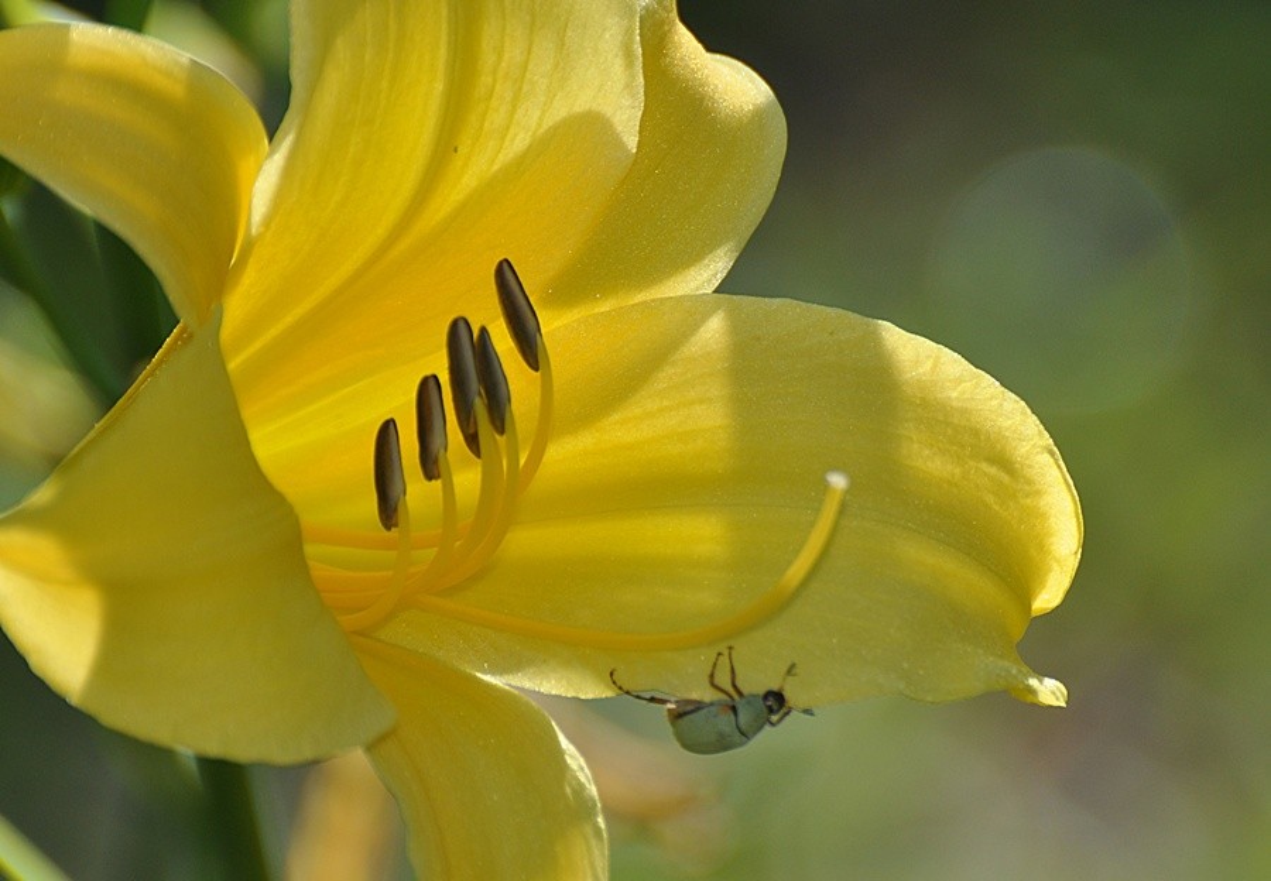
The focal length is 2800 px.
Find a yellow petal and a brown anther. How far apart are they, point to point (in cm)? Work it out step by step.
Yellow petal: pixel (747, 500), depth ~ 20.2 cm
Brown anther: pixel (463, 381), depth ~ 18.6 cm
Difference in the image plane ~ 2.1 cm
Depth difference = 20.2 - 18.6 = 1.6 cm
Total distance = sqrt(difference in the image plane**2 + depth difference**2) = sqrt(2.1**2 + 1.6**2) = 2.6 cm
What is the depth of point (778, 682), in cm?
19.6
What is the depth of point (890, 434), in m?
0.20
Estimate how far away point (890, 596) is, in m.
0.20
